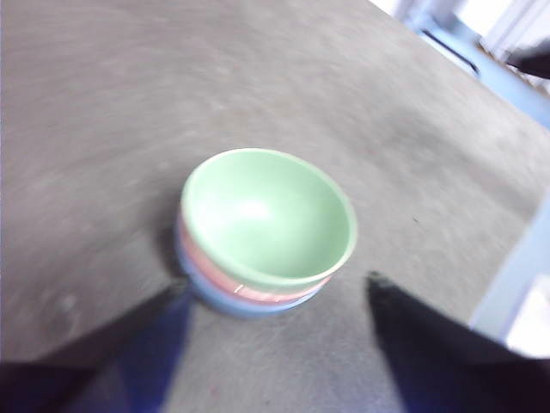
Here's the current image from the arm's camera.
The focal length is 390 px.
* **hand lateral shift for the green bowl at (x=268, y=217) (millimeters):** left: 14
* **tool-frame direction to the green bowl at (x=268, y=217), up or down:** down
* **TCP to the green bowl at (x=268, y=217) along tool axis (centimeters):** 28.0
